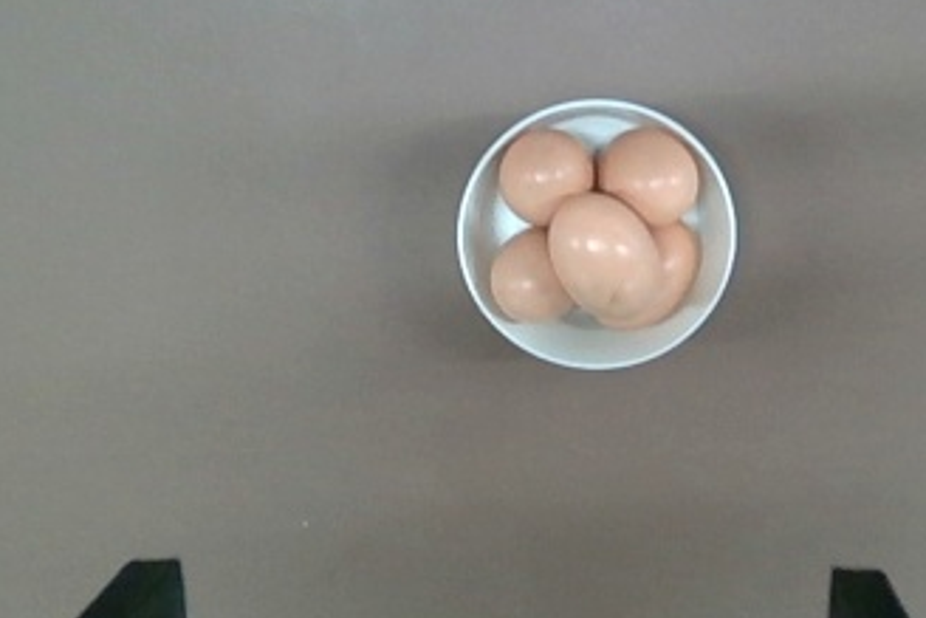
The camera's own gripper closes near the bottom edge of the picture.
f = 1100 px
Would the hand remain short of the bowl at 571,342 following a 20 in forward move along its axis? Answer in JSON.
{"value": false}
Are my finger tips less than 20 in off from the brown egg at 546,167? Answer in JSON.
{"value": true}
